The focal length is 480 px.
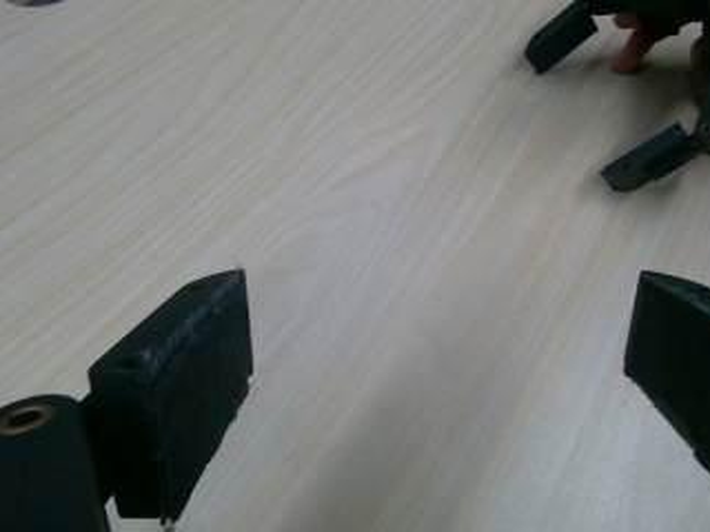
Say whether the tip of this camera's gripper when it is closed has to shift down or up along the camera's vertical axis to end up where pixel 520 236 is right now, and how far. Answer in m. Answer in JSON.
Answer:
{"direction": "up", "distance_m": 0.021}

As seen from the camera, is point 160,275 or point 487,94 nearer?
point 160,275

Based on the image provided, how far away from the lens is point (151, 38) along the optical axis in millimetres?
304

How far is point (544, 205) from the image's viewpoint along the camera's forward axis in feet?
0.774

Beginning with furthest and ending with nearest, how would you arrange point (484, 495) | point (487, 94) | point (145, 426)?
point (487, 94), point (484, 495), point (145, 426)

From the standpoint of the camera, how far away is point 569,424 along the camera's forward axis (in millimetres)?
183

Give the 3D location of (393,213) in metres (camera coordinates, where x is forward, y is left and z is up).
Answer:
(0.235, -0.019, 0.026)

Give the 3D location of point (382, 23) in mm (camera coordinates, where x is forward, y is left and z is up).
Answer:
(312, -19, 159)

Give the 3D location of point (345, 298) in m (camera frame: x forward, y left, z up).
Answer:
(0.212, 0.004, -0.014)

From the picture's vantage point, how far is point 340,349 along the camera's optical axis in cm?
20.1

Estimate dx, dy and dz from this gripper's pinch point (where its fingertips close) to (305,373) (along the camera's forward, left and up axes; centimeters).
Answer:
(8.5, 4.0, -3.7)

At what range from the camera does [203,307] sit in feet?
0.264

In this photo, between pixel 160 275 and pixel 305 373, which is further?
pixel 160 275

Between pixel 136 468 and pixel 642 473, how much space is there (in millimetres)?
181

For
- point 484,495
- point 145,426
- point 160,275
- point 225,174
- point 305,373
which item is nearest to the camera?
point 145,426

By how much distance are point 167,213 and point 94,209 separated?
3.5cm

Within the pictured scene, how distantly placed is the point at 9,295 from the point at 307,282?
12.6 cm

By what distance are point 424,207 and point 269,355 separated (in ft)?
0.336

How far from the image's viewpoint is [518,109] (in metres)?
0.270

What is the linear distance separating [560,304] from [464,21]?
0.210 metres

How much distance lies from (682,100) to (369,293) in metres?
0.230

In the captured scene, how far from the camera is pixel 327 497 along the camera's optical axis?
173 mm

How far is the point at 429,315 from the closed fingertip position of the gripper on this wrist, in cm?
9.8

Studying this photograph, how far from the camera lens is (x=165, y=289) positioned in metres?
0.216

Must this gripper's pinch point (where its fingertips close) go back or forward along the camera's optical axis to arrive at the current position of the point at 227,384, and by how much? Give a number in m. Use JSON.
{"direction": "back", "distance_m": 0.026}

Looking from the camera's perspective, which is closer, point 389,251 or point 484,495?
point 484,495

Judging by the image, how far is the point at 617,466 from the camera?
174mm
